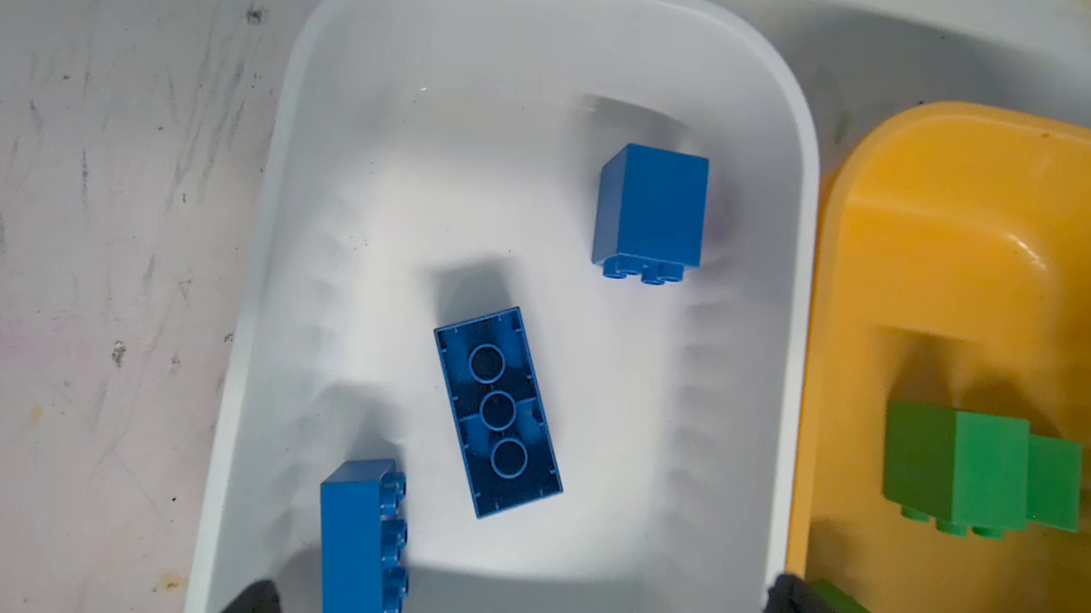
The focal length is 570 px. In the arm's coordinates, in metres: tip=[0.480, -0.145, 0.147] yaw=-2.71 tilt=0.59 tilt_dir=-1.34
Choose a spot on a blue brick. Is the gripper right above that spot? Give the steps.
Blue brick: at (651, 184)
Going straight down, the gripper lands at: (476, 454)
Offset right in the picture ≈ 0.061 m
Offset up in the picture ≈ 0.089 m
Picture right, in the arm's axes = (cos(yaw), sin(yaw)) = (cos(-2.71), sin(-2.71)) = (-0.908, -0.418)
Picture up, in the arm's axes = (-sin(yaw), cos(yaw)) = (0.418, -0.908)
Move = offset right × picture right + offset up × picture up = 0.061 × (-0.908, -0.418) + 0.089 × (0.418, -0.908) = (-0.018, -0.106) m
Goal = tip + move = (0.480, -0.145) + (-0.018, -0.106) = (0.462, -0.251) m
Distance to move = √((-0.018)² + (-0.106)²) = 0.108 m
Lined up (within 0.02 m)? 0.108 ≥ 0.02, so no
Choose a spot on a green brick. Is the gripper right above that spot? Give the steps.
Green brick: at (1056, 454)
Going straight down, the gripper lands at: (476, 454)
Offset right in the picture ≈ 0.217 m
Offset up in the picture ≈ -0.003 m
Picture right, in the arm's axes = (cos(yaw), sin(yaw)) = (cos(-2.71), sin(-2.71)) = (-0.908, -0.418)
Picture up, in the arm's axes = (-sin(yaw), cos(yaw)) = (0.418, -0.908)
Move = offset right × picture right + offset up × picture up = 0.217 × (-0.908, -0.418) + (-0.003) × (0.418, -0.908) = (-0.198, -0.088) m
Goal = tip + move = (0.480, -0.145) + (-0.198, -0.088) = (0.282, -0.233) m
Distance to move = √((-0.198)² + (-0.088)²) = 0.217 m
Lined up (within 0.02 m)? 0.217 ≥ 0.02, so no
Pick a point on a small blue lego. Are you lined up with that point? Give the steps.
Small blue lego: at (364, 490)
Going straight down, the gripper lands at: (476, 454)
Offset right in the picture ≈ -0.037 m
Offset up in the picture ≈ -0.007 m
Picture right, in the arm's axes = (cos(yaw), sin(yaw)) = (cos(-2.71), sin(-2.71)) = (-0.908, -0.418)
Picture up, in the arm's axes = (-sin(yaw), cos(yaw)) = (0.418, -0.908)
Move = offset right × picture right + offset up × picture up = -0.037 × (-0.908, -0.418) + (-0.007) × (0.418, -0.908) = (0.031, 0.022) m
Goal = tip + move = (0.480, -0.145) + (0.031, 0.022) = (0.511, -0.123) m
Distance to move = √(0.031² + 0.022²) = 0.038 m
Lined up (within 0.02 m)? 0.038 ≥ 0.02, so no
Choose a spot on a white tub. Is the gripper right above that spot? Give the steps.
White tub: at (477, 68)
Going straight down, the gripper lands at: (476, 454)
Offset right in the picture ≈ 0.000 m
Offset up in the picture ≈ 0.136 m
Picture right, in the arm's axes = (cos(yaw), sin(yaw)) = (cos(-2.71), sin(-2.71)) = (-0.908, -0.418)
Picture up, in the arm's axes = (-sin(yaw), cos(yaw)) = (0.418, -0.908)
Move = offset right × picture right + offset up × picture up = 0.000 × (-0.908, -0.418) + 0.136 × (0.418, -0.908) = (0.057, -0.123) m
Goal = tip + move = (0.480, -0.145) + (0.057, -0.123) = (0.537, -0.268) m
Distance to move = √(0.057² + (-0.123)²) = 0.136 m
Lined up (within 0.02 m)? 0.136 ≥ 0.02, so no
